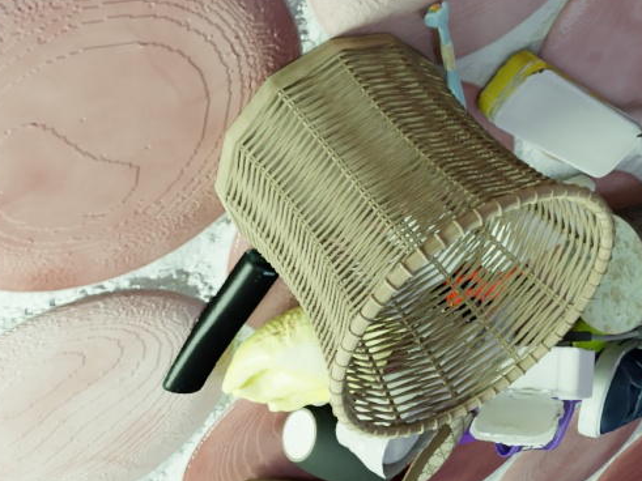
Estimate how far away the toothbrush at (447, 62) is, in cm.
89.9
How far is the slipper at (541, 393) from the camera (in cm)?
138.7
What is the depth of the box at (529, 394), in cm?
121.4
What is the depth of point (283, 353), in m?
1.005
